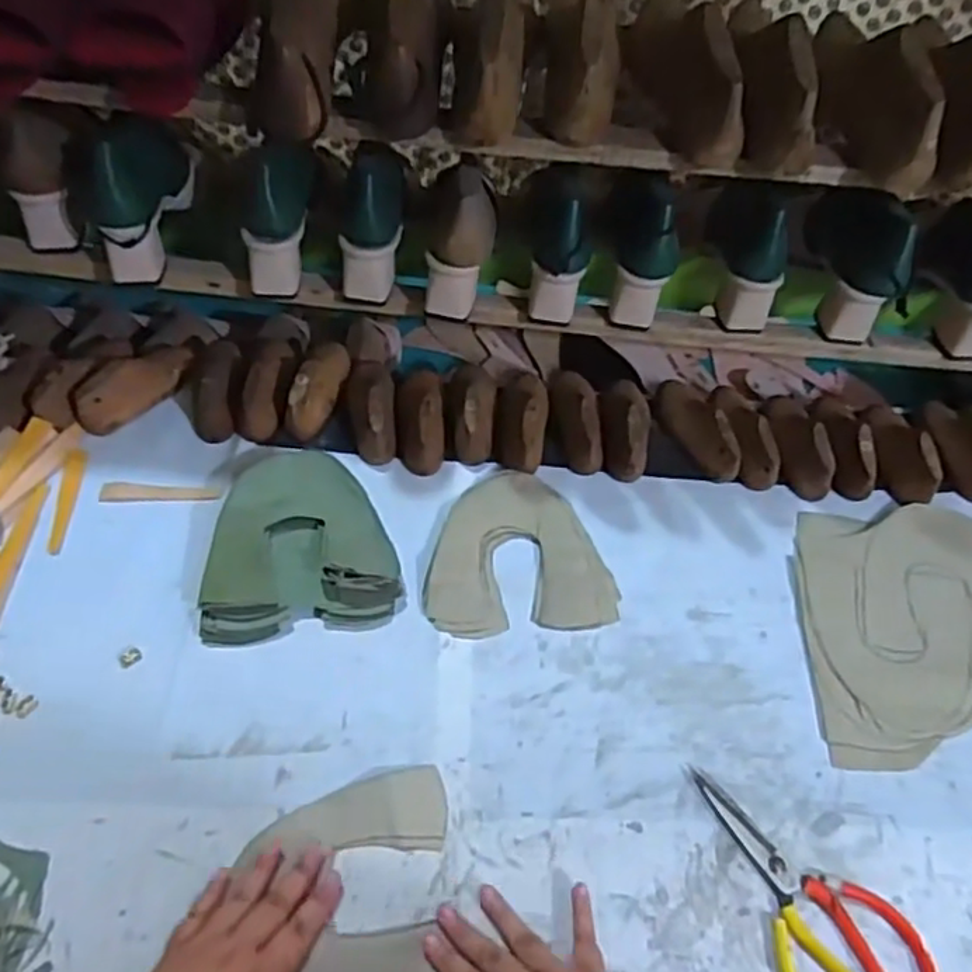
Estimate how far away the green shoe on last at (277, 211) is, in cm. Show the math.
Endpoints: (284, 144), (263, 296)
Real size ≈ 15.2 cm
Size in pixels = √((284 - 263)² + (296 - 144)²) = 153 px
Focal length ≈ 800 px
Depth = focal length · real size / size in pixels = 800 · 15.2 / 153 = 79.5 cm
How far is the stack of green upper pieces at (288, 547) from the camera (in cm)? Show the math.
Endpoints: (200, 586), (403, 586)
Real size ≈ 18.7 cm
Size in pixels = 403 - 200 = 203 px
Depth = focal length · real size / size in pixels = 800 · 18.7 / 203 = 73.7 cm
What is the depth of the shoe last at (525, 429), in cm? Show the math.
Endpoints: (526, 372), (516, 470)
Real size ≈ 10.5 cm
Size in pixels = √((526 - 516)² + (470 - 372)²) = 99 px
Depth = focal length · real size / size in pixels = 800 · 10.5 / 99 = 84.8 cm
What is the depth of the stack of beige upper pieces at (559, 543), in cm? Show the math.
Endpoints: (422, 591), (619, 593)
Real size ≈ 19.0 cm
Size in pixels = √((619 - 422)² + (593 - 591)²) = 197 px
Depth = focal length · real size / size in pixels = 800 · 19.0 / 197 = 77.2 cm
